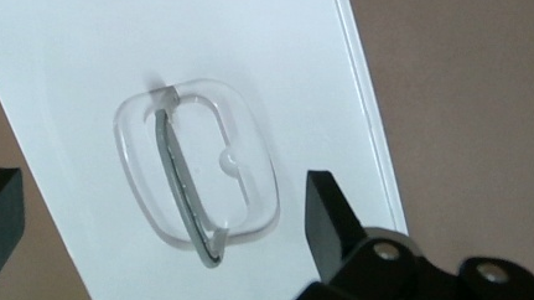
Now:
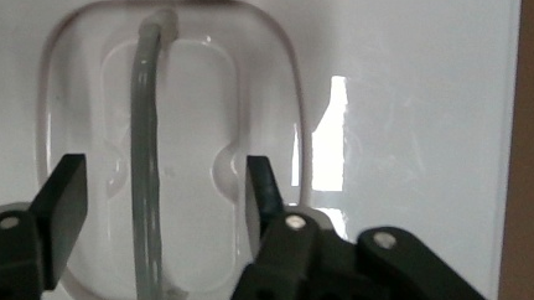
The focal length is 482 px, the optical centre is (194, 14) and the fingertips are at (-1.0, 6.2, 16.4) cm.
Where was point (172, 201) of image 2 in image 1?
[203, 185]
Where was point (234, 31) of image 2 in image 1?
[210, 92]
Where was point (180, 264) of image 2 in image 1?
[218, 215]
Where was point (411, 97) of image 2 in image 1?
[310, 104]
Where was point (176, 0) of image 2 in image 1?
[173, 85]
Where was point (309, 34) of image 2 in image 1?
[246, 86]
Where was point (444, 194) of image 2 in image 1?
[344, 147]
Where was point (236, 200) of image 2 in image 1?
[237, 177]
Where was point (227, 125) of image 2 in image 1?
[221, 140]
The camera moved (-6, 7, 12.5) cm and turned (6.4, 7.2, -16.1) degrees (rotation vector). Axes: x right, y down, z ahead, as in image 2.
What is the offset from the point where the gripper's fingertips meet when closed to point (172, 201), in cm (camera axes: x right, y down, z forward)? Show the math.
Same point in image 1: (203, 185)
Lens distortion: small
With the camera's turn undone = (203, 185) rotated by (-6.4, -7.2, 16.1) degrees = (83, 237)
Shift in x = 83 − 172 = -89 px
Pixels from centre = 83 − 194 = -111 px
Depth = (focal length × move right − pixels from centre × move ahead) ÷ shift = (482 × (-6) − (-111) × 12.5) ÷ (-89) = (-2892 − (-1387.5)) ÷ (-89) = -1504.5 ÷ (-89) = 16.9 cm
Right of the camera = (x − centre x) × depth ÷ focal length = (172 − 194) × 16.9 ÷ 482 = -0.8 cm
Down from the camera = (y − centre y) × depth ÷ focal length = (201 − 14) × 16.9 ÷ 482 = 6.6 cm
From the fingertips = (right, down, depth) − fingertips = (-0.8, 6.6, 16.9) − (-1.0, 6.2, 16.4) = (0.2, 0.4, 0.5) cm
Is that point where the fingertips would close? yes
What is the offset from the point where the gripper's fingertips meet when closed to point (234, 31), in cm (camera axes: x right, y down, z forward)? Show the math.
Same point in image 1: (210, 92)
Lens distortion: small
With the camera's turn undone = (210, 92) rotated by (-6.4, -7.2, 16.1) degrees = (119, 141)
Shift in x = 119 − 234 = -115 px
Pixels from centre = 119 − 194 = -75 px
Depth = (focal length × move right − pixels from centre × move ahead) ÷ shift = (482 × (-6) − (-75) × 12.5) ÷ (-115) = (-2892 − (-937.5)) ÷ (-115) = -1954.5 ÷ (-115) = 17.0 cm
Right of the camera = (x − centre x) × depth ÷ focal length = (234 − 194) × 17.0 ÷ 482 = 1.4 cm
Down from the camera = (y − centre y) × depth ÷ focal length = (31 − 14) × 17.0 ÷ 482 = 0.6 cm
From the fingertips = (right, down, depth) − fingertips = (1.4, 0.6, 17.0) − (-1.0, 6.2, 16.4) = (2.4, -5.6, 0.6) cm
Is that point where the fingertips would close? no
